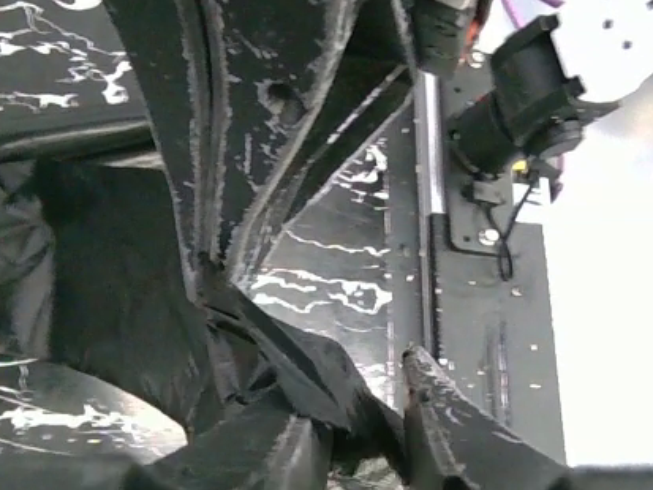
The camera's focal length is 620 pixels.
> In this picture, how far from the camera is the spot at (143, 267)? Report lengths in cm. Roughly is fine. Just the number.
42
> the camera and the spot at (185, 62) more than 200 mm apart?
nope
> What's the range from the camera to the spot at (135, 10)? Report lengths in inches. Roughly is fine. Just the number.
4
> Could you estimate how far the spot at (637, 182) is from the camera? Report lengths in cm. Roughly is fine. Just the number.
63
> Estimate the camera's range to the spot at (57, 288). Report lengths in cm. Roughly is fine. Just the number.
39
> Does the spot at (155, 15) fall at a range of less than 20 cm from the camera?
yep
